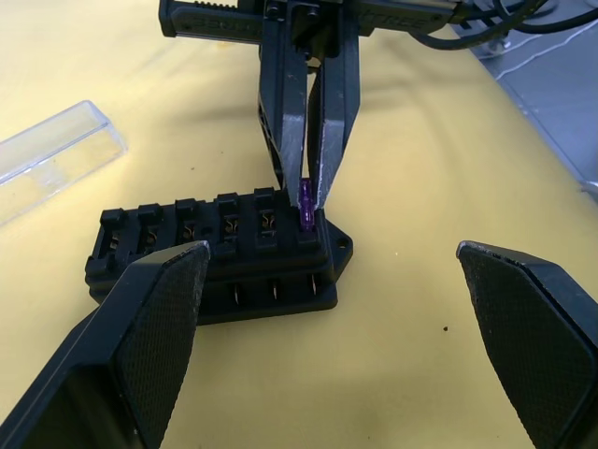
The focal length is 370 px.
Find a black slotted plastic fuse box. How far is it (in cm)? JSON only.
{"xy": [271, 268], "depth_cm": 13.1}
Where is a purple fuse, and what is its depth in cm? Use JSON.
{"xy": [306, 203], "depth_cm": 12.7}
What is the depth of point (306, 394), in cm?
12.3
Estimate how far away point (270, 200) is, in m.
0.139
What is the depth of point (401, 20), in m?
0.149
